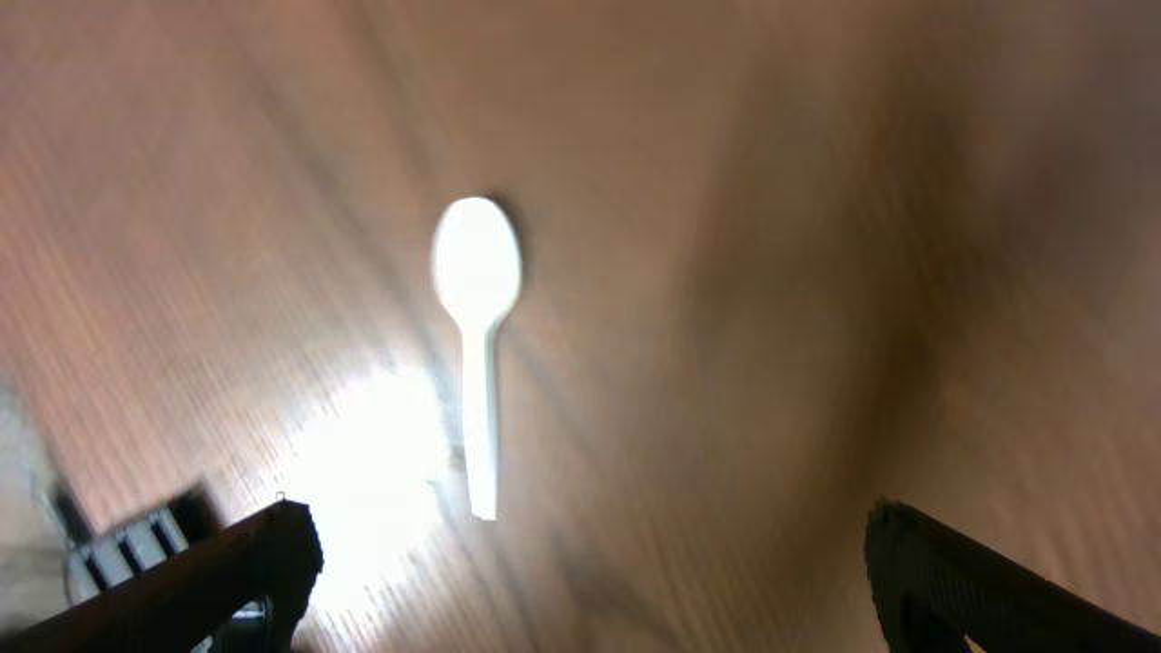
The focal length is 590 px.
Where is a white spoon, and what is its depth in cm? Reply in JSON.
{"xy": [478, 251], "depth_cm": 30.7}
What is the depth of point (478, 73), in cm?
30.2
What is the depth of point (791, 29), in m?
0.30
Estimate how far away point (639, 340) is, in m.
0.31
